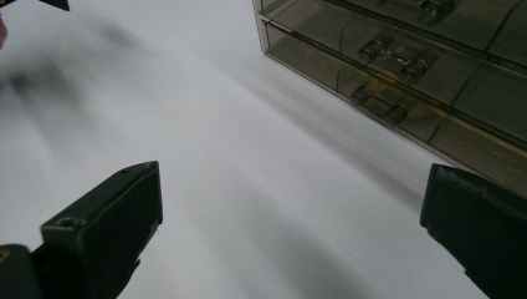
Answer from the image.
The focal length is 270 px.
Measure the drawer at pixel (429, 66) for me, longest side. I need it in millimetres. 68 mm
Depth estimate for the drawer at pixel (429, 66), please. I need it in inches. 5.3 in
